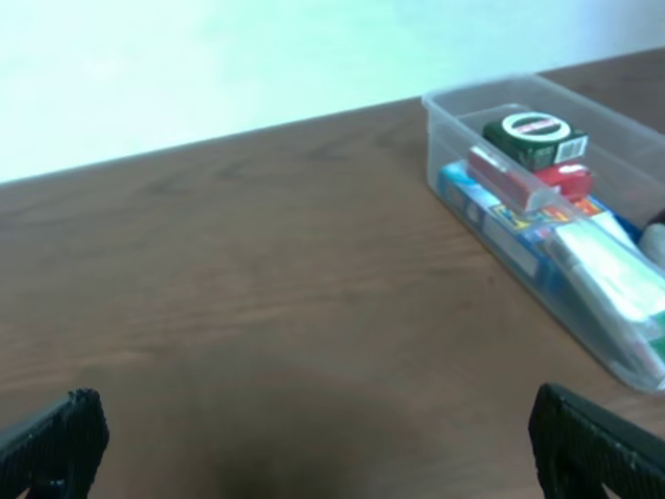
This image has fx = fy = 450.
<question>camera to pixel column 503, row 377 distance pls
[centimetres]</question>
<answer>About 33.0 cm.</answer>
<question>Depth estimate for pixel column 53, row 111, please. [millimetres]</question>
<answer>531 mm from the camera.</answer>
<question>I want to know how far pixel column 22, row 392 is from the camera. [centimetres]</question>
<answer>Close to 33.6 cm.</answer>
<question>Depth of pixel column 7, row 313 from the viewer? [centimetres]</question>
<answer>It's 39.8 cm away.</answer>
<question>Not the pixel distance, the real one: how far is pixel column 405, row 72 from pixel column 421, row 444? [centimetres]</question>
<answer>I'd say 51.9 cm.</answer>
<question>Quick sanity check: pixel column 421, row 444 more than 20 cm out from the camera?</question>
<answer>yep</answer>
